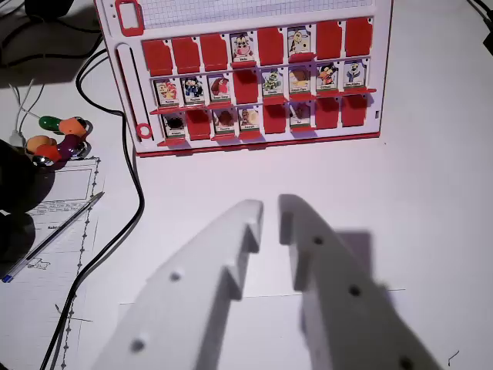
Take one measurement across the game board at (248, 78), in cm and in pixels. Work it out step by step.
Real size ≈ 30.6 cm
Endpoints: (115, 78), (384, 78)
Size in the image = 384 − 115 = 269 px
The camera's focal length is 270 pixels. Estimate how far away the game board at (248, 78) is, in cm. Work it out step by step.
Distance from the camera = focal length × real size / size in the image = 270 × 30.6 / 269 = 30.7 cm
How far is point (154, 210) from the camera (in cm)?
32.1
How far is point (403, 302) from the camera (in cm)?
26.3
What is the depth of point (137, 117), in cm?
32.4
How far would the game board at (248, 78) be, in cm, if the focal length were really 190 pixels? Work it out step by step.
Distance from the camera = focal length × real size / size in the image = 190 × 30.6 / 269 = 21.6 cm
